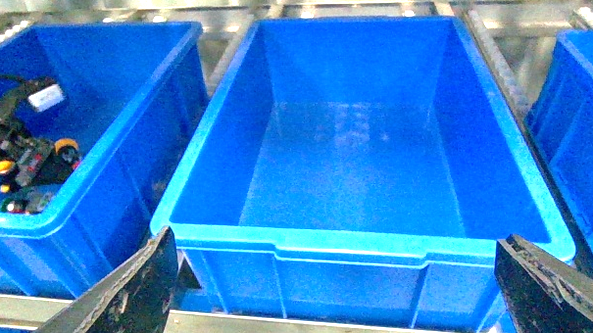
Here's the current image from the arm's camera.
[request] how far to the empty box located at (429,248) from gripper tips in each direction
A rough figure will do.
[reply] 9 cm right, 14 cm down, 16 cm forward
